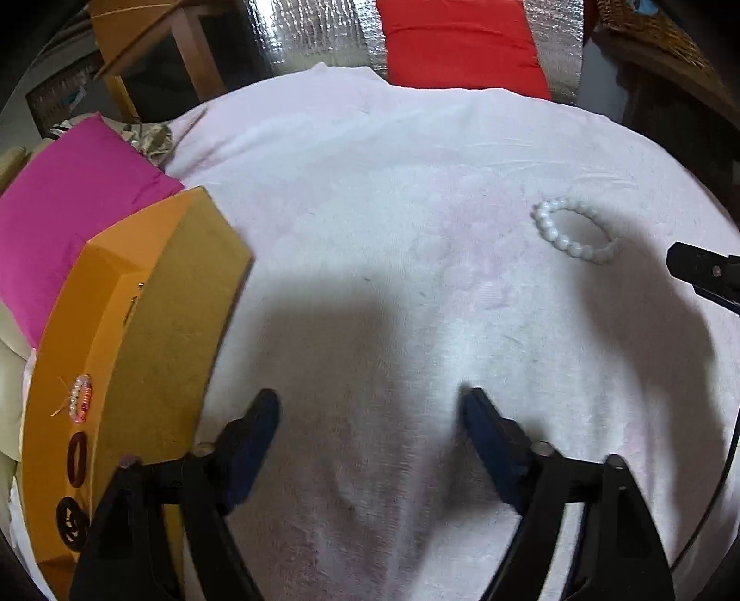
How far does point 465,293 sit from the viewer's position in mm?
141

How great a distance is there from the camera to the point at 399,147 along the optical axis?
9.47 inches

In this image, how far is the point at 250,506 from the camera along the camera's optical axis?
3.96 inches

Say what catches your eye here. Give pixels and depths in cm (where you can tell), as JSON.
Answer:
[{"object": "white bead bracelet", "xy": [574, 231]}, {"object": "magenta cushion", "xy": [70, 208]}, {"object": "orange jewelry box", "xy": [139, 324], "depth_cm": 9.1}, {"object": "pale pink blanket", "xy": [393, 194], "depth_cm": 19.4}, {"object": "pink-and-white bead bracelet", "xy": [80, 398]}, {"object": "dark red ring-shaped bracelet", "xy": [77, 458]}]

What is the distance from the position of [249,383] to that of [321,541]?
8.6cm

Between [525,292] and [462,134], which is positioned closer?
[525,292]

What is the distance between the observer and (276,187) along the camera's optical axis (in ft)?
0.781

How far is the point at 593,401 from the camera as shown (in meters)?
0.097

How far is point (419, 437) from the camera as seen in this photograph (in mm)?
109

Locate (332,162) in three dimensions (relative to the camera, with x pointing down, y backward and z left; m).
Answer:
(-0.151, -0.247, 0.036)

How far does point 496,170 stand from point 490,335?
153 millimetres

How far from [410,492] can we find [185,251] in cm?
15.0

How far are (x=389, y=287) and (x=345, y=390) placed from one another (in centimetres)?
6.0

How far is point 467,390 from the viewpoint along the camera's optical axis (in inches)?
4.53

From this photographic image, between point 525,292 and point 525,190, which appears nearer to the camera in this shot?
point 525,292

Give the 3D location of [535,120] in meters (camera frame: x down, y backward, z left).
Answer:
(-0.266, -0.266, -0.226)

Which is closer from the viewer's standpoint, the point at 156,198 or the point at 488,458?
the point at 488,458

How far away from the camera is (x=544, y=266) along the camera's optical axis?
139 millimetres
